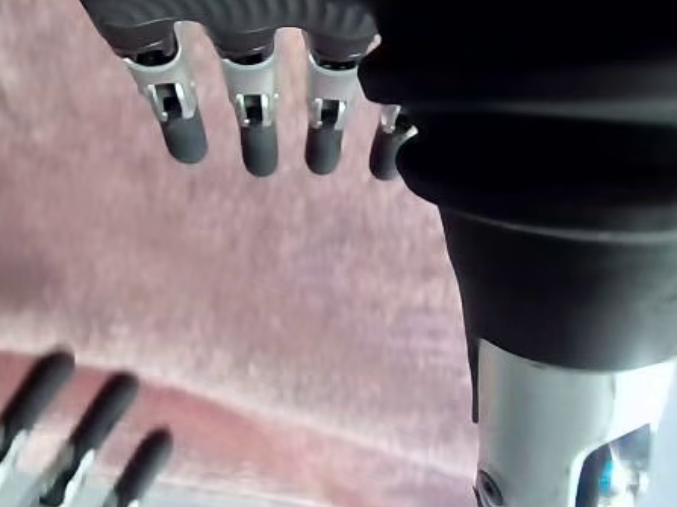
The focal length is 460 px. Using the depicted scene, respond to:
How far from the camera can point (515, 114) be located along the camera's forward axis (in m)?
0.054

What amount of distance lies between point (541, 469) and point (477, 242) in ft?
0.131

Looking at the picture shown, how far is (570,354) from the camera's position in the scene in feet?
0.213

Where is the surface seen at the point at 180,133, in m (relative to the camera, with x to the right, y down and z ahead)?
(-0.059, -0.045, 0.168)

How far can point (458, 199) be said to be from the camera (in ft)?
0.199

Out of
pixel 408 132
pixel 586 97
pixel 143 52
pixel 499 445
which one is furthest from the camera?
pixel 408 132

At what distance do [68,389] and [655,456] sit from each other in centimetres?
37.2

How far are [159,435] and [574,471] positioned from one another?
0.549 feet

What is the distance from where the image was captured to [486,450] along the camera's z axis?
3.26 inches

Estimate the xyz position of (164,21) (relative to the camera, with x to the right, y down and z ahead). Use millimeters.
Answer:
(-35, -47, 91)

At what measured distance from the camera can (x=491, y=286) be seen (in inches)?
2.65

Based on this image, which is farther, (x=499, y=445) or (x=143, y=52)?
(x=143, y=52)

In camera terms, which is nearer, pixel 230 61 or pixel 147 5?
pixel 147 5

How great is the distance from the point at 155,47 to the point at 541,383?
0.397 feet

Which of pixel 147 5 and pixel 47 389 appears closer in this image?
pixel 147 5

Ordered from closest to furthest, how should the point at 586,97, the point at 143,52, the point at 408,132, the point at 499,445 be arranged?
the point at 586,97
the point at 499,445
the point at 143,52
the point at 408,132

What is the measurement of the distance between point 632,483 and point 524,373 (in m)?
0.025

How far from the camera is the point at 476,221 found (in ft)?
0.208

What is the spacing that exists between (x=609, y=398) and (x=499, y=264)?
0.97 inches

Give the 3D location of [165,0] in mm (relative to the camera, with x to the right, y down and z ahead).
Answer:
(-30, -44, 79)

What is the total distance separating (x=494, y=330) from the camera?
0.233ft

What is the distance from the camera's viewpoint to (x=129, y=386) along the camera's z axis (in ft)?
0.641

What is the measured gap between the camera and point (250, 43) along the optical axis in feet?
0.366
